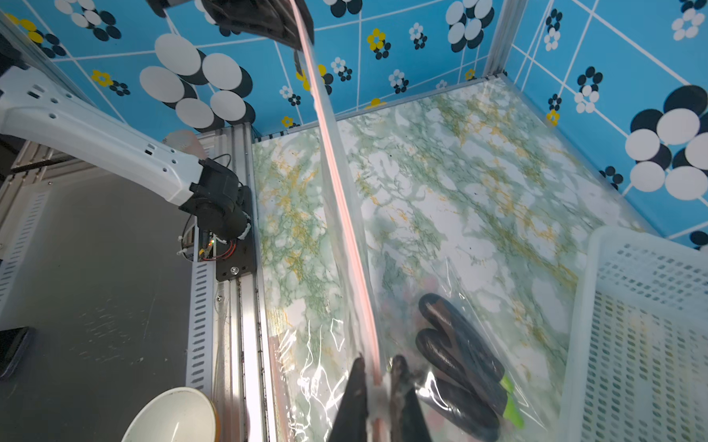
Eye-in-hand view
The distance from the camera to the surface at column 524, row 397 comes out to 0.369 metres.
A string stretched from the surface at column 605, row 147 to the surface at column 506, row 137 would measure 0.189 metres.
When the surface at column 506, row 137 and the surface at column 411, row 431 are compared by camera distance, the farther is the surface at column 506, row 137.
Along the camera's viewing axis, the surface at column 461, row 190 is 0.560 metres out.
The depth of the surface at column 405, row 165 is 0.606 metres.
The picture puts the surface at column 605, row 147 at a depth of 0.530 metres.
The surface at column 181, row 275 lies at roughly 0.518 metres from the camera.
